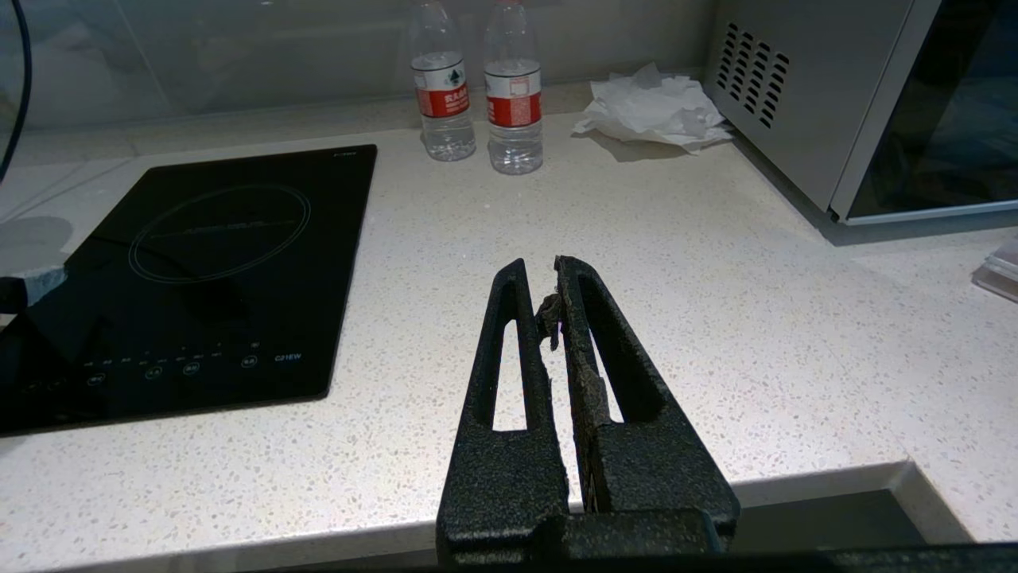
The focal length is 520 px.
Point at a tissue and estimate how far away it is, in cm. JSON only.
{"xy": [648, 106], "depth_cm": 68.9}
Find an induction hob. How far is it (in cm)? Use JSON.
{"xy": [188, 321], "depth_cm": 46.5}
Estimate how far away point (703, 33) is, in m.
0.731
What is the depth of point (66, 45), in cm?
66.6
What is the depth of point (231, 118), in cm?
74.0
